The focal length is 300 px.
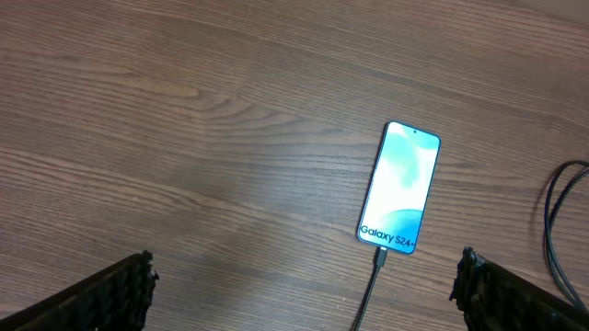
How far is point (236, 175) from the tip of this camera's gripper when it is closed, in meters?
0.277

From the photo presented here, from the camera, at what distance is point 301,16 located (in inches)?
15.66

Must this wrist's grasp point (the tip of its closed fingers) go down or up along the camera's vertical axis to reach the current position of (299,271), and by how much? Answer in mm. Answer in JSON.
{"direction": "down", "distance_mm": 92}

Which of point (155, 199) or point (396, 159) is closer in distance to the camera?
point (155, 199)

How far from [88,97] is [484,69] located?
0.521m

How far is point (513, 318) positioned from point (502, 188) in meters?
0.404

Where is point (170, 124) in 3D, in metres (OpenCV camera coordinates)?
(-0.151, -0.050, 0.360)

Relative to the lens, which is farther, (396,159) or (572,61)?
(572,61)

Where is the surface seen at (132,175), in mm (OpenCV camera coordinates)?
(-190, 11, 349)

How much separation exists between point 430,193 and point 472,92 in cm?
15.8

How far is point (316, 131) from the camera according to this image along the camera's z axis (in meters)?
0.380

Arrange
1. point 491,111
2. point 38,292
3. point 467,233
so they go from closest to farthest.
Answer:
point 38,292 < point 467,233 < point 491,111

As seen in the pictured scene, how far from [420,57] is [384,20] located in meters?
0.071

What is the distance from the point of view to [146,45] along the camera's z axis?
369mm

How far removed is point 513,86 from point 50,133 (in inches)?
23.80

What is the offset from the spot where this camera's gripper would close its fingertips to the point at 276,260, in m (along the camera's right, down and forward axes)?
(-0.021, 0.079, 0.260)

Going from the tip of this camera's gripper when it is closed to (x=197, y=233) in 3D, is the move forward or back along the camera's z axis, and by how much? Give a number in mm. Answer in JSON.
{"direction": "forward", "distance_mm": 253}

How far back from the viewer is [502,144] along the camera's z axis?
40.8 cm

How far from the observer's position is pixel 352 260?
365 mm

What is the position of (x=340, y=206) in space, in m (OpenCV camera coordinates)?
(0.055, 0.050, 0.372)

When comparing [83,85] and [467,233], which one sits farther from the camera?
[467,233]

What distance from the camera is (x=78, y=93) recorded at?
353 millimetres

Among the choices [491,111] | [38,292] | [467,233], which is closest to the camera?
[38,292]

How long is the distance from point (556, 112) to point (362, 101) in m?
0.288

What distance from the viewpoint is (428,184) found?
0.379 metres

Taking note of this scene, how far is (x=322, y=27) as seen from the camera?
399 mm

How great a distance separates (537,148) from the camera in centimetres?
41.3
